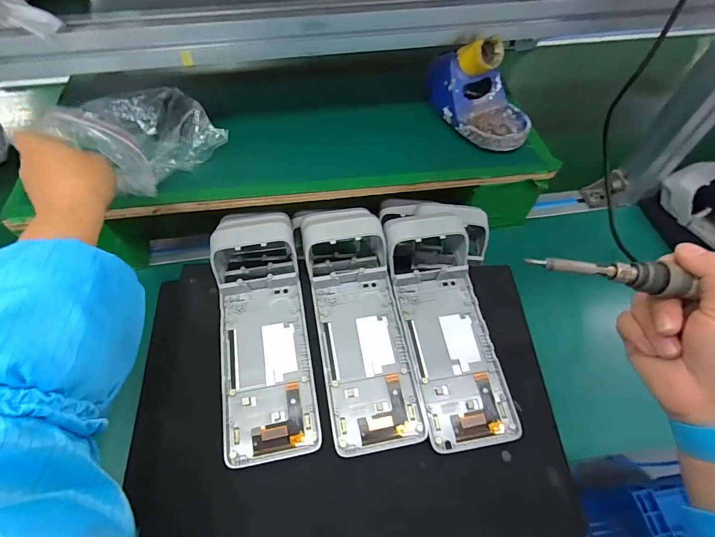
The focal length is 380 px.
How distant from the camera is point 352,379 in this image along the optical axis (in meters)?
0.352

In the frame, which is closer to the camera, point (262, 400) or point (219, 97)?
point (262, 400)

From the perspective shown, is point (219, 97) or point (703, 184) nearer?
point (703, 184)

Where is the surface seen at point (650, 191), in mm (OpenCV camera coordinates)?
(420, -110, 551)

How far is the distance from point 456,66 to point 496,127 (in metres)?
0.086

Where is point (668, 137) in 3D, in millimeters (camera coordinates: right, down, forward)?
(380, -161, 470)

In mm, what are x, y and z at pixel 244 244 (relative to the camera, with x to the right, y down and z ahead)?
(-110, -23, 375)

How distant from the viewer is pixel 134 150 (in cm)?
38.0

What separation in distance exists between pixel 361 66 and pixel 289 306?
0.422 m

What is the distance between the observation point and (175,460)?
1.046 feet

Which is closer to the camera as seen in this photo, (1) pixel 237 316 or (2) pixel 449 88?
(1) pixel 237 316

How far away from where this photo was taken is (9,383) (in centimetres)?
18.9

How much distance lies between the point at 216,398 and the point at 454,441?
0.211 metres

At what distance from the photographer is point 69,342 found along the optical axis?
0.215m

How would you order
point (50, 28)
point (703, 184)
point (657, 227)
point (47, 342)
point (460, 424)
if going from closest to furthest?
point (47, 342) → point (460, 424) → point (50, 28) → point (703, 184) → point (657, 227)

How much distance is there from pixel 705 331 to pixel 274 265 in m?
0.352

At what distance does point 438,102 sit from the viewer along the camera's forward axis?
1.557 feet

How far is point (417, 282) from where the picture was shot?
0.400 metres

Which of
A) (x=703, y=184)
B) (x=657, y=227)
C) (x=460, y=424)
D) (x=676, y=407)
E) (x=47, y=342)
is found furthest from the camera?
(x=657, y=227)

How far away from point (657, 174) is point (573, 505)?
434 millimetres

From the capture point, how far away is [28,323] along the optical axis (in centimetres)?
20.6

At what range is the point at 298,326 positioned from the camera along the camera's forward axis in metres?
0.374

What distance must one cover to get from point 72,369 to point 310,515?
196 millimetres
